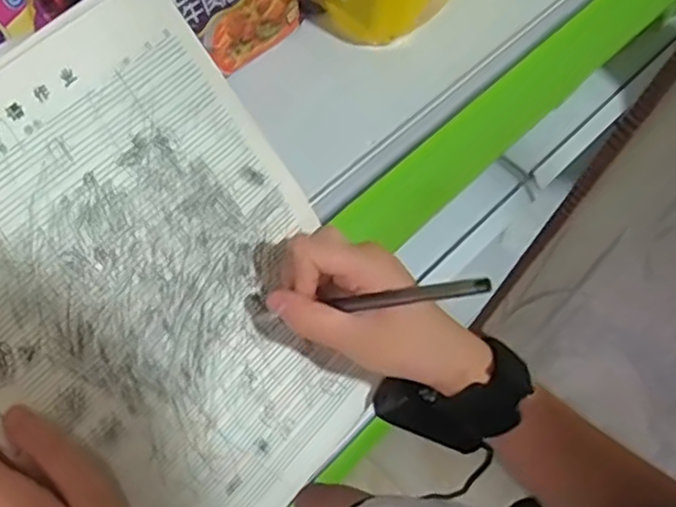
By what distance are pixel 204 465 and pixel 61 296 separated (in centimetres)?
13.0

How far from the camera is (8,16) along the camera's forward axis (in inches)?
13.43

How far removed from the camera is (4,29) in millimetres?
341

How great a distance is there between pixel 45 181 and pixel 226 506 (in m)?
0.21

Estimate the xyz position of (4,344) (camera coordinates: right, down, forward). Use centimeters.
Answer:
(-16.1, 4.4, 30.5)

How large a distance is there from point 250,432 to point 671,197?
0.67 metres

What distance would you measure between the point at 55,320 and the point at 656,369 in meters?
0.93

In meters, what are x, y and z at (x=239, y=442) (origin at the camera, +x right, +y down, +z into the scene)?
(-0.059, 0.112, 0.391)

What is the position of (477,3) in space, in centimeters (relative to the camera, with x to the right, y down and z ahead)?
(11.2, -20.6, 56.8)

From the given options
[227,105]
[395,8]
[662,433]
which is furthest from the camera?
[662,433]

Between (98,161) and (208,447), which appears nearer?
(98,161)

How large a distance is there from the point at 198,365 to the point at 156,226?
0.274 ft

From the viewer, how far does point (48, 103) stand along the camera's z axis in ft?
1.02

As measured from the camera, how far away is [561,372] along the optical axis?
1.14 metres

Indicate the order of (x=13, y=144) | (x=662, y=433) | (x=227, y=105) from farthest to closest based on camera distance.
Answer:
(x=662, y=433)
(x=227, y=105)
(x=13, y=144)

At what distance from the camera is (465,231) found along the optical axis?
1049 mm

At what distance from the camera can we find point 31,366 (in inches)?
12.44

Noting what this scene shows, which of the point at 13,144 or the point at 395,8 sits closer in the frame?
the point at 13,144

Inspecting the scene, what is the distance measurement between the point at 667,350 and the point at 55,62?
3.058ft

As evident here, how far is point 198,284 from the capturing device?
14.53 inches

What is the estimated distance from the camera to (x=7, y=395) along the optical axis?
0.31 meters

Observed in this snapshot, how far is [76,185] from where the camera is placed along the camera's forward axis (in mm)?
324

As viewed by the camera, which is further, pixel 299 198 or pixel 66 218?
pixel 299 198
